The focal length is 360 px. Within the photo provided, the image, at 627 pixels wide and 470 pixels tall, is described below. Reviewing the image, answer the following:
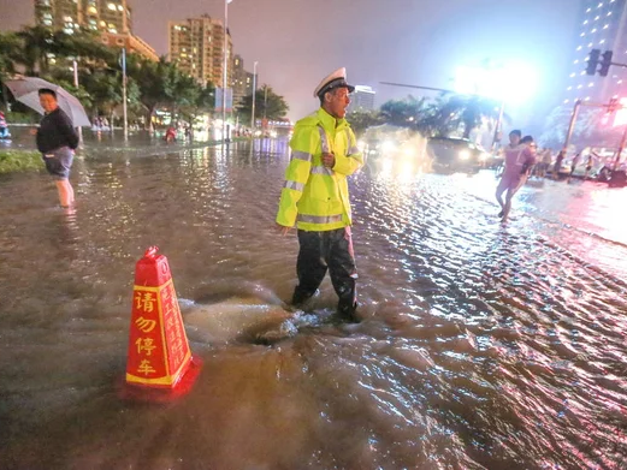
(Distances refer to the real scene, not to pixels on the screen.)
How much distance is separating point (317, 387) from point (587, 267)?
5072mm

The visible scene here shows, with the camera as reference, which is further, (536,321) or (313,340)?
(536,321)

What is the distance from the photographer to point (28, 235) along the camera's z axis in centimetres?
521

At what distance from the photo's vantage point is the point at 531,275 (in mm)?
4958

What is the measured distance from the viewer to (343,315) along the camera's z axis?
11.4ft

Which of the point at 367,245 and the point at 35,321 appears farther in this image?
the point at 367,245

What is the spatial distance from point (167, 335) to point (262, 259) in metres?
2.77

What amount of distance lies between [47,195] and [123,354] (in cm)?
673

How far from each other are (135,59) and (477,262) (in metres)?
49.8

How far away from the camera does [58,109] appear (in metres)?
6.05

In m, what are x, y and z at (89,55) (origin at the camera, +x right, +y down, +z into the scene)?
(-23.81, -19.11, 39.51)

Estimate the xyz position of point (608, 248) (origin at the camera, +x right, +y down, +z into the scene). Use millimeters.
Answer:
(5382, 241, 6496)

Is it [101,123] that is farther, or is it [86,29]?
[101,123]

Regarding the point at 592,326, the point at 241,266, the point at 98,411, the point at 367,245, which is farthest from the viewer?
the point at 367,245

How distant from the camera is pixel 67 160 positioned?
20.8 ft

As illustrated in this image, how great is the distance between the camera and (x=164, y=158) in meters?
17.3

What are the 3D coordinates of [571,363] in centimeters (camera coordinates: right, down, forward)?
(214, 107, 296)

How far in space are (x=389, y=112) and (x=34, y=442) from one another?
7990cm

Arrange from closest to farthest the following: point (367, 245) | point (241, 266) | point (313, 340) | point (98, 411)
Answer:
point (98, 411) → point (313, 340) → point (241, 266) → point (367, 245)

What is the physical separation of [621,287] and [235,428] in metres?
5.13

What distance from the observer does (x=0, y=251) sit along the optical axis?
4537mm

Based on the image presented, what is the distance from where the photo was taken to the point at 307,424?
2.11 m

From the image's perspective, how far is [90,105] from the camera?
121 feet
